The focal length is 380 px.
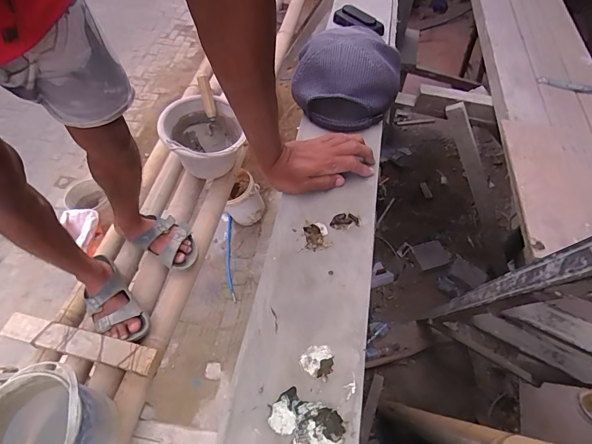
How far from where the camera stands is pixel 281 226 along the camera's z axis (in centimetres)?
49.7

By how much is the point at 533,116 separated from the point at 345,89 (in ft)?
2.533

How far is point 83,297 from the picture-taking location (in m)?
0.933

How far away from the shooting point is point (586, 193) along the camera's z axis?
91.2 centimetres

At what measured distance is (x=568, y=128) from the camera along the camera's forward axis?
1036 millimetres

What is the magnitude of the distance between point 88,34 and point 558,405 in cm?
226.1

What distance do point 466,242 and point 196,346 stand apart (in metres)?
1.700

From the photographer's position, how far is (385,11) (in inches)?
31.72

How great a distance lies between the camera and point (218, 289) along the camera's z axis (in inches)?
94.27

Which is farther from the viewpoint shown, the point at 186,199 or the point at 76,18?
the point at 186,199

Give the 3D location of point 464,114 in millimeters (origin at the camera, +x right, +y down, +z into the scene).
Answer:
(529, -339, 1193)

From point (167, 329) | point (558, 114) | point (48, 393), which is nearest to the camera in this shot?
point (48, 393)

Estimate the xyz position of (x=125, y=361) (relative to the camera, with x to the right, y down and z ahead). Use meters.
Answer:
(-0.366, 0.299, 0.816)

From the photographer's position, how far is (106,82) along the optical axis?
58.4 centimetres

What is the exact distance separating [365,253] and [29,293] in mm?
2533

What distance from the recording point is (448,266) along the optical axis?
2105mm

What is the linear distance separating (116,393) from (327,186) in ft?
2.225

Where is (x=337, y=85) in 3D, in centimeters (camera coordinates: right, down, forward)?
(6.1, -19.9, 55.5)

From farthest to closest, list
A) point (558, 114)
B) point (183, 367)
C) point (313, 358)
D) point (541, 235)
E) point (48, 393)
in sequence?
point (183, 367), point (558, 114), point (541, 235), point (48, 393), point (313, 358)

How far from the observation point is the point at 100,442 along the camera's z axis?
2.250 ft

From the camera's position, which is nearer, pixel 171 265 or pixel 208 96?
pixel 171 265

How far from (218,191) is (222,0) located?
2.562 feet

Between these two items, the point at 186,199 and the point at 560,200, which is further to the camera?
the point at 186,199
